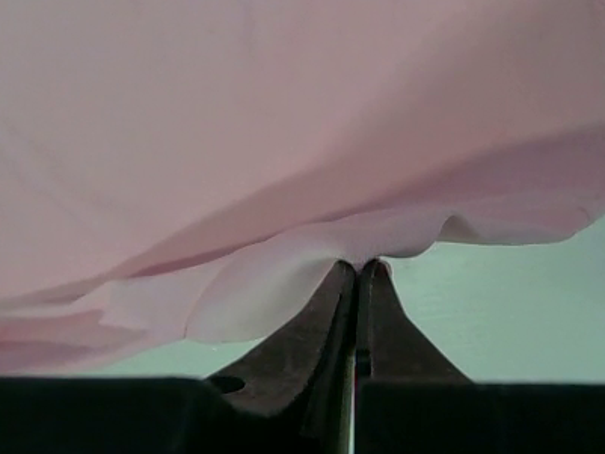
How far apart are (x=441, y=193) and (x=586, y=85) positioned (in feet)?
0.26

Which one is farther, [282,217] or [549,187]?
[282,217]

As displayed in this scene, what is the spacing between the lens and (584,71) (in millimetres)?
236

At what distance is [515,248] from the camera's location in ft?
0.90

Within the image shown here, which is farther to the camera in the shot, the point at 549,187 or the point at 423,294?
the point at 423,294

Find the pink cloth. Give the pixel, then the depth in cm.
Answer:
[221, 38], 28.8 cm

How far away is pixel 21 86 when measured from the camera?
33.6 centimetres

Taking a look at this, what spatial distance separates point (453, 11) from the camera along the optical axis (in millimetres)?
246

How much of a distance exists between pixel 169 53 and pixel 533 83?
6.89 inches

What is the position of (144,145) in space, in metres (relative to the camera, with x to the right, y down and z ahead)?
(-0.082, -0.043, 0.323)

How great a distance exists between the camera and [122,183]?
0.34 meters

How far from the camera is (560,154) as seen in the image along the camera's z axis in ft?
0.82

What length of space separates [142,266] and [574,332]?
23.5 cm

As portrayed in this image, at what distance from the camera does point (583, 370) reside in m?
0.28

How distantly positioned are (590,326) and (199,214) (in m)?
0.21

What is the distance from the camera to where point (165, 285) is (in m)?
0.35

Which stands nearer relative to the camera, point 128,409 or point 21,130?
point 128,409

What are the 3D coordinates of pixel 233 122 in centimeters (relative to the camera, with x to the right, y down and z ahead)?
(-3.4, -5.2, 30.1)
